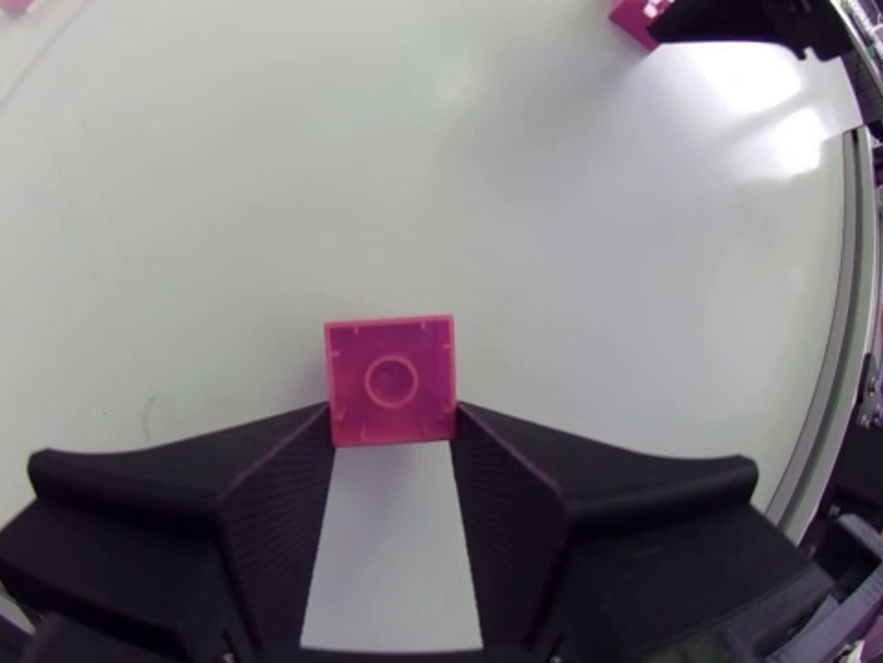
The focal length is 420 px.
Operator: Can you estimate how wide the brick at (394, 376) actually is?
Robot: 0.033 m wide.
